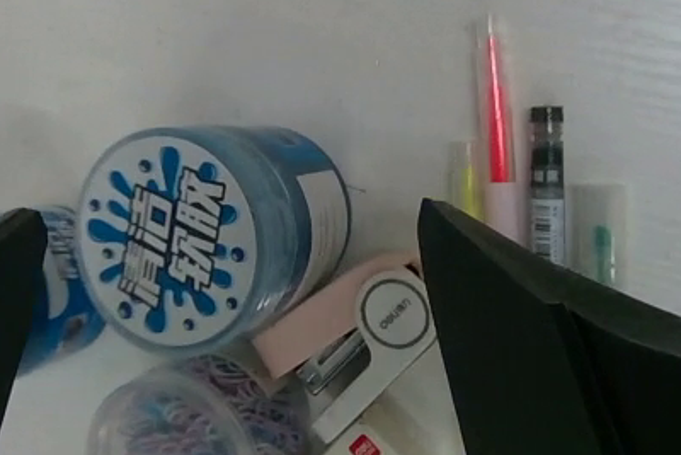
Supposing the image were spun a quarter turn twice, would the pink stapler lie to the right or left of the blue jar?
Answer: left
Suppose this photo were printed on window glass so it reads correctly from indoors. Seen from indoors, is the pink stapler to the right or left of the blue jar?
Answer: right
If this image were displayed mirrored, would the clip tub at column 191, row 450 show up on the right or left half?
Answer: right
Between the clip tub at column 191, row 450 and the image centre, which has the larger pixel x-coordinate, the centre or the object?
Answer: the centre
